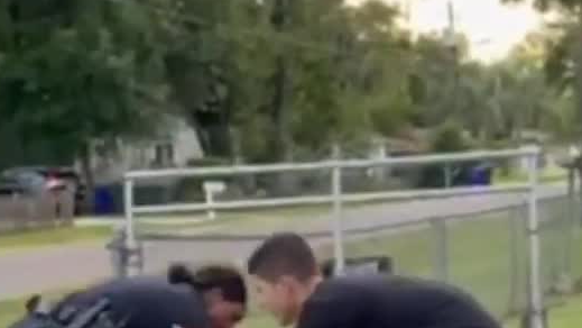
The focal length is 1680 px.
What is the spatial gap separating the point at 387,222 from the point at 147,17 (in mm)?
43465

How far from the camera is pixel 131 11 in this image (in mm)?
52756

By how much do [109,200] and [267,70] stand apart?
9.61 meters

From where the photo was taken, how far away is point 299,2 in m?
61.4

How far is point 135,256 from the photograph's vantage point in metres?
8.83

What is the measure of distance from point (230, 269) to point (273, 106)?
182 feet

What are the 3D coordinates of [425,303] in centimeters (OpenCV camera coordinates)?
(45, 47, 566)

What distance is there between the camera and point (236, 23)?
5676 cm

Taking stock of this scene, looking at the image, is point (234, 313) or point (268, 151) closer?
point (234, 313)

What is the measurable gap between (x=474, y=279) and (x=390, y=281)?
7.96m

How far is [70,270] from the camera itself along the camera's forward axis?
2634 centimetres

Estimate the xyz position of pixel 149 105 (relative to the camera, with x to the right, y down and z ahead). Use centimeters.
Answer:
(-456, -190, 5406)

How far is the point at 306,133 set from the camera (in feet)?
207

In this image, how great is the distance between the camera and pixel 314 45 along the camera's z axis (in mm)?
61117

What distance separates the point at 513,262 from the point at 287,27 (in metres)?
47.5

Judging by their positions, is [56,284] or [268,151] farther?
[268,151]

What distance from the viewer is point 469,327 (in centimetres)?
565

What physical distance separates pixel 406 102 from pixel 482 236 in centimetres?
5997

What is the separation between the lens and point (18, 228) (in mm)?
42274

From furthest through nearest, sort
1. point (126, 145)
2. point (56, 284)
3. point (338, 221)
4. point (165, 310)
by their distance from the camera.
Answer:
point (126, 145) → point (56, 284) → point (338, 221) → point (165, 310)

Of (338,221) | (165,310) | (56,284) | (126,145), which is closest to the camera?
(165,310)

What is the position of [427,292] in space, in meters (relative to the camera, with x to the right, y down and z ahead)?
(0.47, 0.44, 5.71)
